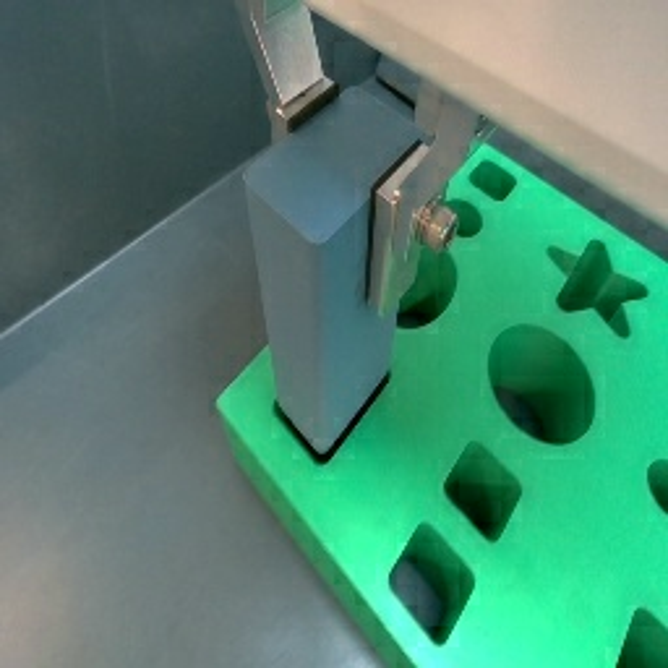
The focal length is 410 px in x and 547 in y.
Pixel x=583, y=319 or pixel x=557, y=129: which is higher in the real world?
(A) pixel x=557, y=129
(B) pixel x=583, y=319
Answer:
(A)
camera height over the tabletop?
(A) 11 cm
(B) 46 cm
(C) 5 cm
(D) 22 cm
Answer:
(D)
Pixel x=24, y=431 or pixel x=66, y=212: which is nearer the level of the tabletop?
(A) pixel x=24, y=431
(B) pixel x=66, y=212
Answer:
(A)
